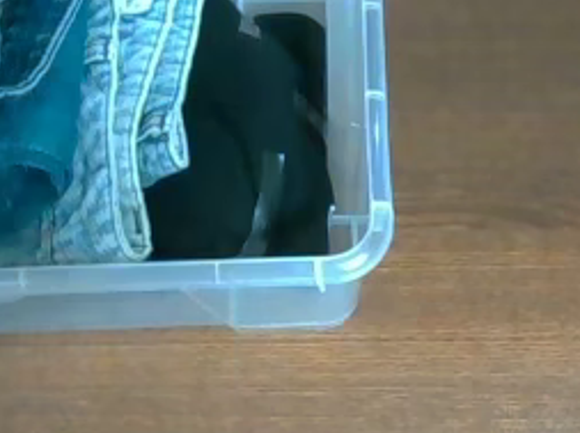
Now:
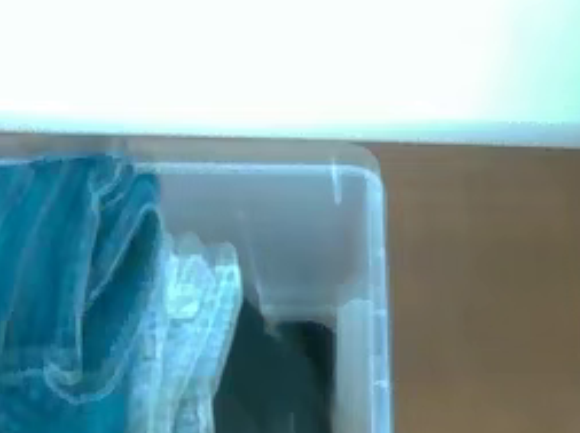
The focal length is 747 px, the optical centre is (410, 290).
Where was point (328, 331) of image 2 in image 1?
[316, 24]
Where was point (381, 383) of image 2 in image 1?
[376, 93]
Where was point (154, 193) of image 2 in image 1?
out of view
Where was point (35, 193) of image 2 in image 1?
out of view
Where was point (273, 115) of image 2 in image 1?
out of view
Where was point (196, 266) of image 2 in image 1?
out of view
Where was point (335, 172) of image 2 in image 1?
out of view
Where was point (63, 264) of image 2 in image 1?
out of view
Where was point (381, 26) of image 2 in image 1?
out of view
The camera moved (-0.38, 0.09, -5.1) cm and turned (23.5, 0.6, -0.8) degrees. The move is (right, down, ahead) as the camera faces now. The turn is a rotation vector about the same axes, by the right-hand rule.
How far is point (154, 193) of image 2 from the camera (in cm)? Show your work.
In image 1: out of view, so can't triangulate
Depth ≈ 44.4 cm
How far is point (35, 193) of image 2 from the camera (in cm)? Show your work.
In image 1: out of view, so can't triangulate
Depth ≈ 44.3 cm
